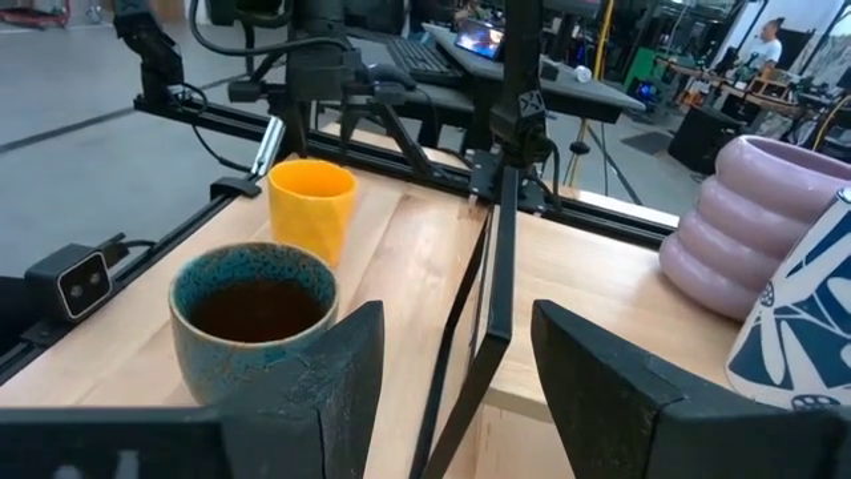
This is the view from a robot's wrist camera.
1. If the image were spun half a turn in its own plane, would the speckled mug near <220, 363> lie to the left or right of the white mug near <790, 357>?
right
2. To blur out the speckled mug near <220, 363> for privacy, which half of the image should I blur, right or left?
left
3. Relative to the dark mug near <253, 293>, is a leftward gripper move in the camera view a move toward or away from it?
toward
4. To stop the dark mug near <253, 293> from being pushed sideways into the white mug near <790, 357>, which side of the dark mug near <253, 293> should a stopper go on, left or right, as the camera sees it?
right
